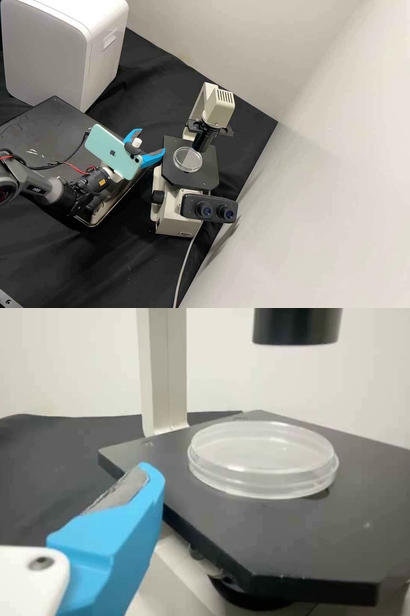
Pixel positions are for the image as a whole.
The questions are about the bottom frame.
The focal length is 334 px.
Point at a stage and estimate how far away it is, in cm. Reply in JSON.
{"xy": [318, 542], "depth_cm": 15.0}
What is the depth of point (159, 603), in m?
0.298
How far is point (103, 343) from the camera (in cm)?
96.5
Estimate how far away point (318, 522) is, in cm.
16.4
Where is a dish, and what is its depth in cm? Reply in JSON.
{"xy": [262, 458], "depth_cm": 21.4}
